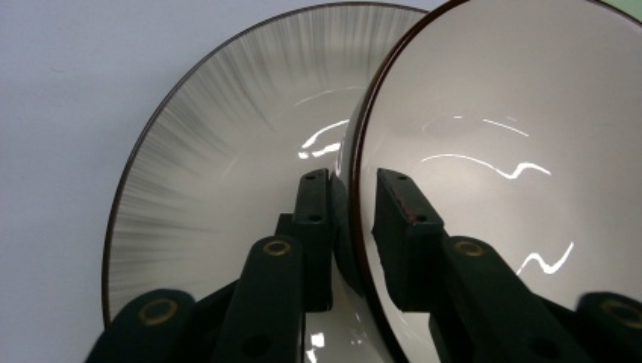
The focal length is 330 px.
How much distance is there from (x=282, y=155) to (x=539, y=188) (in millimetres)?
107

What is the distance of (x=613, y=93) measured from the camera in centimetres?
10.6

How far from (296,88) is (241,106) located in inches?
0.94

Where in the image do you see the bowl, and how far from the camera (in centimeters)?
(514, 136), 13.2 centimeters

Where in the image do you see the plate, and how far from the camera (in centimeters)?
[220, 182], 12.2 centimeters

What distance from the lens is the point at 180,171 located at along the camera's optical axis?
11.0cm

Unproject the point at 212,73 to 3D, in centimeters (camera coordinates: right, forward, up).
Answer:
(-3.6, 11.0, 3.7)

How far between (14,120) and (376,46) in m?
0.142

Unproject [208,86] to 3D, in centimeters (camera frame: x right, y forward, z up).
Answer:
(-3.8, 11.1, 3.2)

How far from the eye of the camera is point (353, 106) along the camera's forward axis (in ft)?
0.459

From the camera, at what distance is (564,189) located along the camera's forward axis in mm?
131

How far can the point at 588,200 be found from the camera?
0.116 meters

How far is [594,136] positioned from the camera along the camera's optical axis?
11.8cm

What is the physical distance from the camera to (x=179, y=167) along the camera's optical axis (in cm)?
11.0

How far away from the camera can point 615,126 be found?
10.8cm

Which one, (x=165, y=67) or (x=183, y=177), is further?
(x=165, y=67)

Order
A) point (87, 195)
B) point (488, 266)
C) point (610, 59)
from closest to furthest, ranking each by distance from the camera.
point (488, 266) → point (610, 59) → point (87, 195)

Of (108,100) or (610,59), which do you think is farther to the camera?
(108,100)
